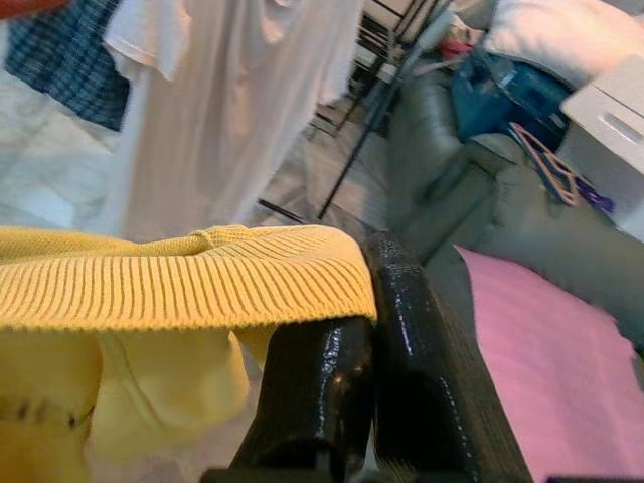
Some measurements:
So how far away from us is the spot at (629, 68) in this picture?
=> Its depth is about 0.924 m.
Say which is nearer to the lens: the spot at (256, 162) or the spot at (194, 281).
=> Going with the spot at (194, 281).
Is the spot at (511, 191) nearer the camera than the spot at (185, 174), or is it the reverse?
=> Going with the spot at (185, 174).
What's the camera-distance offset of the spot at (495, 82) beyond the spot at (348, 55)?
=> I'd say 0.459 m.
